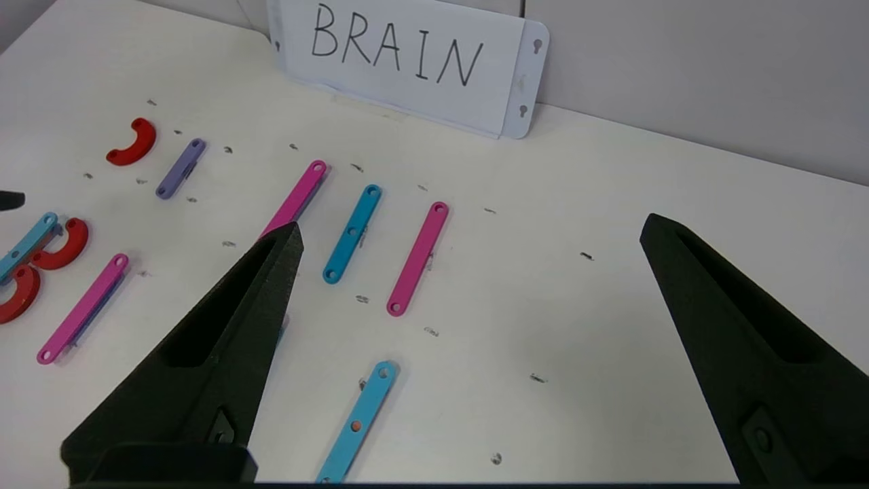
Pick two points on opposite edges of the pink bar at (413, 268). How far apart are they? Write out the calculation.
Real span ≈ 12.8 cm
Opposite edges: (393, 315), (442, 202)
Apparent span = √((442 - 393)² + (315 - 202)²) = 123 px
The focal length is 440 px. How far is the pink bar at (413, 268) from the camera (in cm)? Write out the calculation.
Distance = focal length · real span / apparent span = 440 · 12.8 / 123 = 45.8 cm
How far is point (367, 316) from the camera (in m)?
0.43
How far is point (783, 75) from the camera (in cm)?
37.2
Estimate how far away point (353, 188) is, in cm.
49.5
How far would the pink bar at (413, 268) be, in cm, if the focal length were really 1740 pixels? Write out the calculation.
Distance = focal length · real span / apparent span = 1740 · 12.8 / 123 = 181.1 cm
